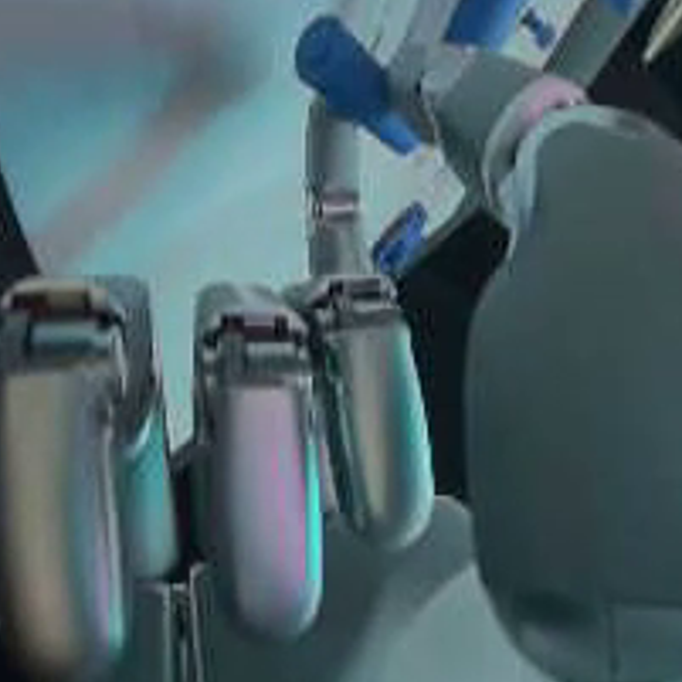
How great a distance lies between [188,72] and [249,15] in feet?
0.068

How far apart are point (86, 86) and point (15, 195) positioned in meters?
0.029

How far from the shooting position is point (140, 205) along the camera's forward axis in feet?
0.443

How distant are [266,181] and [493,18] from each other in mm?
101

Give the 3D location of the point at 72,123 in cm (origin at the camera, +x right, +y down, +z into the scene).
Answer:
(-6.7, -3.9, 9.6)

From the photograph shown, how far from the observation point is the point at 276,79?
13.6 cm

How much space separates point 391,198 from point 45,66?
24.8 cm

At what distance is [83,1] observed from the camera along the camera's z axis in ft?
0.250

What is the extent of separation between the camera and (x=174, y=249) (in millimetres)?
166

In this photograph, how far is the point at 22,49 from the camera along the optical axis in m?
0.074

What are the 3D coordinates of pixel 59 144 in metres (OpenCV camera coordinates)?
(-0.071, -0.035, 0.098)

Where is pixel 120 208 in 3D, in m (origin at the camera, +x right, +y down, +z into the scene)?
(-0.068, -0.030, 0.130)

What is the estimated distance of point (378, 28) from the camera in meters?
0.133

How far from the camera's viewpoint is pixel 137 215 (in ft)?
0.450

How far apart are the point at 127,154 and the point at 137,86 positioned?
1.9 cm

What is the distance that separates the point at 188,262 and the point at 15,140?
3.65 inches

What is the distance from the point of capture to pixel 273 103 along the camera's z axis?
14.4 centimetres

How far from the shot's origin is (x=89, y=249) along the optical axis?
5.17 inches
